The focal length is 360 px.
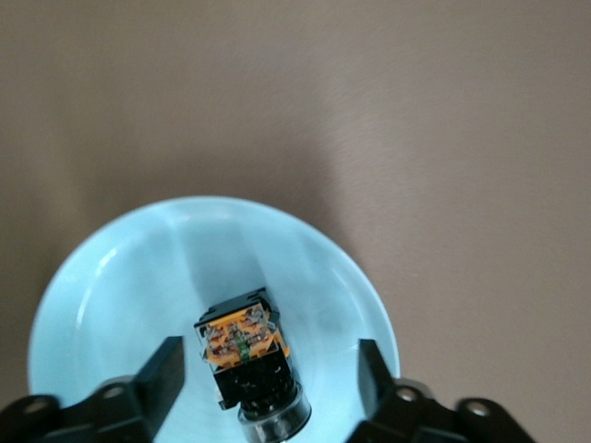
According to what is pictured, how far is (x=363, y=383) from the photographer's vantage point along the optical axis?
0.461 ft

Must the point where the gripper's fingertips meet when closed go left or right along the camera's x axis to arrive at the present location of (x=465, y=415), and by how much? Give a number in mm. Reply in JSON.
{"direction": "right", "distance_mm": 58}

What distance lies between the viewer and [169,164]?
0.18 metres

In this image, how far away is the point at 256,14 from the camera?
17.4cm

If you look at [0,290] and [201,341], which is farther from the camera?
[0,290]

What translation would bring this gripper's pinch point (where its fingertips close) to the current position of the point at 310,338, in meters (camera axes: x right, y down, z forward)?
(0.018, 0.001, 0.023)

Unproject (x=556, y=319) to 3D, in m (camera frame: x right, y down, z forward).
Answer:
(0.139, 0.052, 0.190)

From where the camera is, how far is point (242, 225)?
0.17 metres

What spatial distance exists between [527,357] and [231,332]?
0.16m

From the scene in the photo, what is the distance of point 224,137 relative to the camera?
182mm

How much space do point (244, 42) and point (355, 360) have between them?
0.17 m

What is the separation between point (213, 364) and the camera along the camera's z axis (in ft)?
0.52

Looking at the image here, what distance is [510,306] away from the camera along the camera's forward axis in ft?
0.62

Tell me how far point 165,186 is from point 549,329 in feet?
0.72

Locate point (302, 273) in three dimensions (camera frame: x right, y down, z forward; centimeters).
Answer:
(0.2, 2.6, 18.0)

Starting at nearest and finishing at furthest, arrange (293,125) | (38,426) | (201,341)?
1. (38,426)
2. (201,341)
3. (293,125)

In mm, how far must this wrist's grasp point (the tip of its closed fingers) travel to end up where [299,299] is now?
31

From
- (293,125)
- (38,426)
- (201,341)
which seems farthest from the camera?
(293,125)

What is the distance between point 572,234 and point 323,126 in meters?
0.14

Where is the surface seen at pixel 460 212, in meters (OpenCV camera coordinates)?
(0.084, -0.005, 0.184)

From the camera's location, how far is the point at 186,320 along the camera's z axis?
0.608 ft

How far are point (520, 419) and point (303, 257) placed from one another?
15.4cm

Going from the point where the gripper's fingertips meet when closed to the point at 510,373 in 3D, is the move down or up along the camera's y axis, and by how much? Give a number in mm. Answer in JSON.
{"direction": "down", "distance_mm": 23}

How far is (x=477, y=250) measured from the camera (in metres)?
0.19

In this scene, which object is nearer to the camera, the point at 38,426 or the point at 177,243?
the point at 38,426

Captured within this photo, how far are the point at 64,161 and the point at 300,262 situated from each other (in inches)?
5.26
